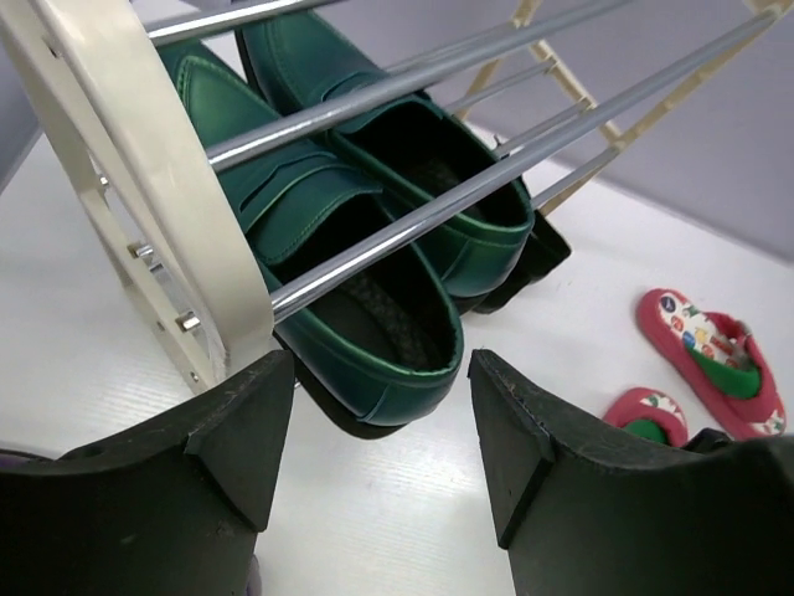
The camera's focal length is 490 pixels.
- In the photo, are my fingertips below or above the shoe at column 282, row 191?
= Below
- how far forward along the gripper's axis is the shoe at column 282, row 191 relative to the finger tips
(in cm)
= 12.9
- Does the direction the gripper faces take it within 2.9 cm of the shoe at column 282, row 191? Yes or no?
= No
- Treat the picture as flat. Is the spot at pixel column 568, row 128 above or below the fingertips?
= Above
